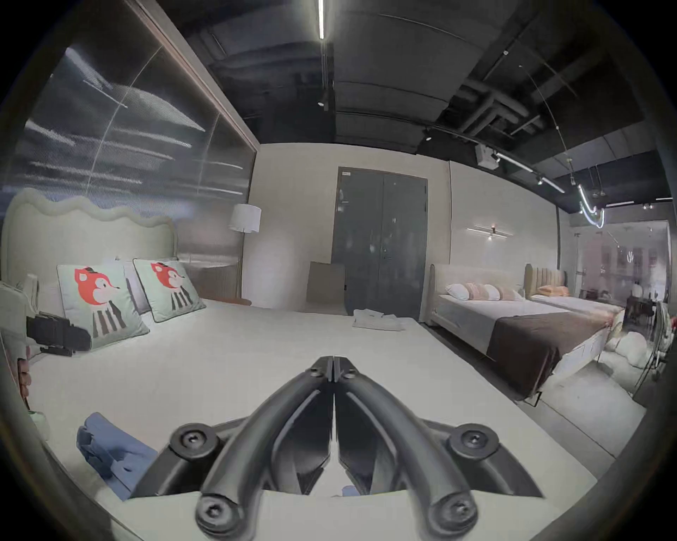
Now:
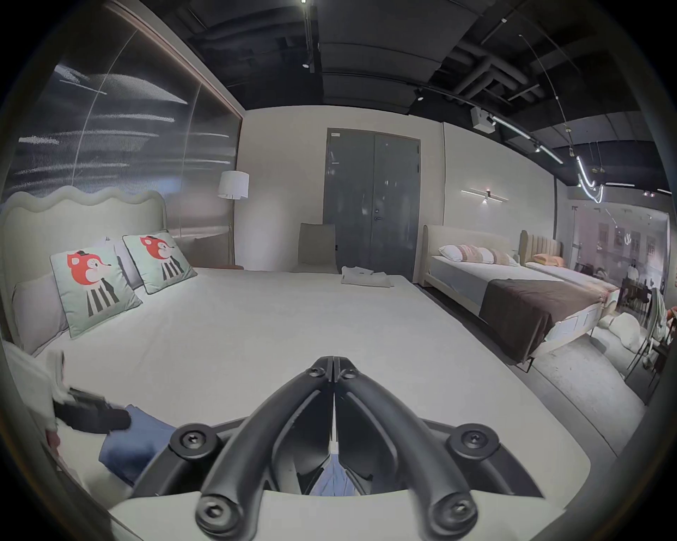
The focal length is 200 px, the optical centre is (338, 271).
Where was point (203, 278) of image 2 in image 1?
[212, 310]
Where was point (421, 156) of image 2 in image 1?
[428, 195]
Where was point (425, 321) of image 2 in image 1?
[438, 366]
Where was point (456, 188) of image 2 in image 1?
[462, 226]
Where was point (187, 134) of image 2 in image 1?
[203, 161]
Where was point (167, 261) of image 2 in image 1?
[177, 291]
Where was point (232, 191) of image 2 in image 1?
[243, 224]
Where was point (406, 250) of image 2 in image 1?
[413, 289]
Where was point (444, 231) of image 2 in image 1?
[451, 270]
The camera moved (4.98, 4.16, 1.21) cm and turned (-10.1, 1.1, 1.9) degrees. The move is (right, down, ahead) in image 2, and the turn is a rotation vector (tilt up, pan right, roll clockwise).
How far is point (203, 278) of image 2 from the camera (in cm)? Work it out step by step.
Same point in image 1: (212, 310)
Lens distortion: too large to triangulate
Estimated depth ≈ 110.6 cm
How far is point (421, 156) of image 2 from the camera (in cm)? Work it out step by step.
Same point in image 1: (428, 195)
Lens distortion: too large to triangulate
Estimated depth ≈ 263.8 cm
